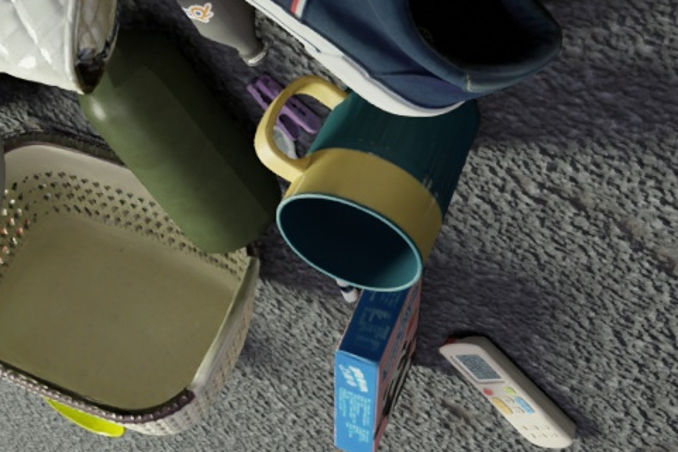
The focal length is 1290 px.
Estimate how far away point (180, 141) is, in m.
0.779
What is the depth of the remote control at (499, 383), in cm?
93.0
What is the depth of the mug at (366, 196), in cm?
71.5
